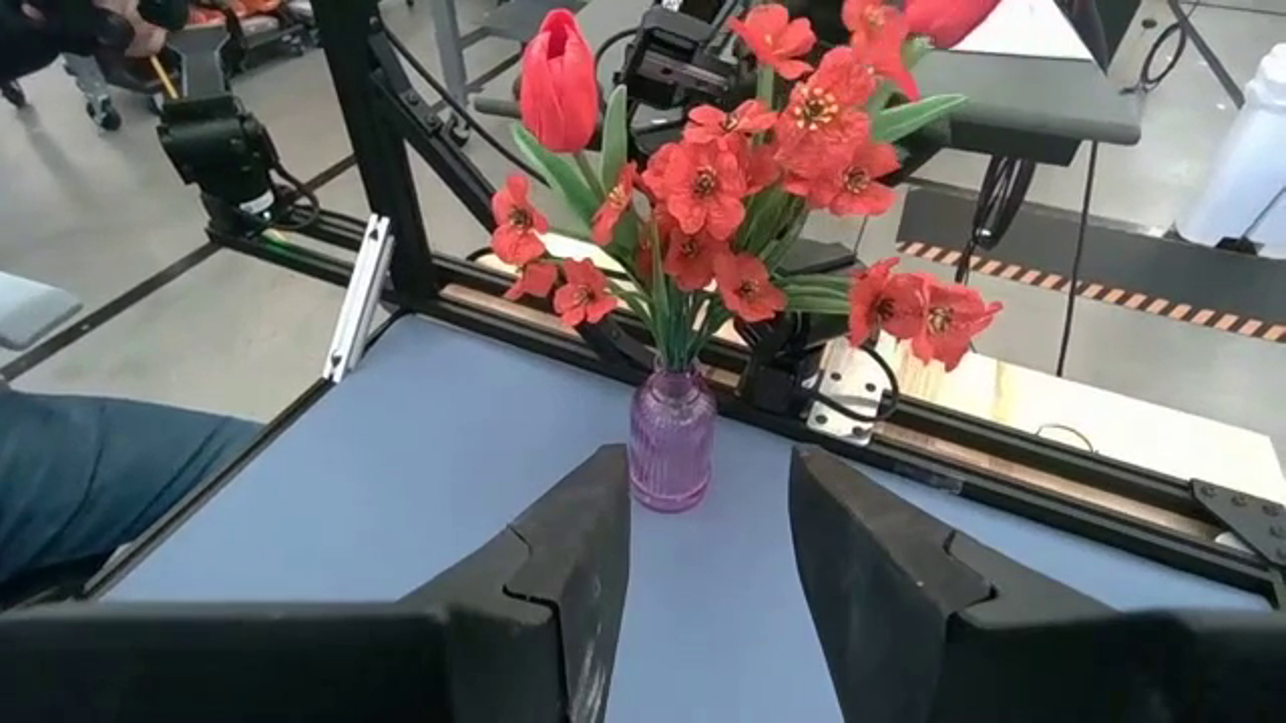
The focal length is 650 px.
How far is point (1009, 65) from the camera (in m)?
0.779
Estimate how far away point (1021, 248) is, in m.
2.385
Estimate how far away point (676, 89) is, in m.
0.354
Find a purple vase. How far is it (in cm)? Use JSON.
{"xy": [672, 410], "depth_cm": 42.6}
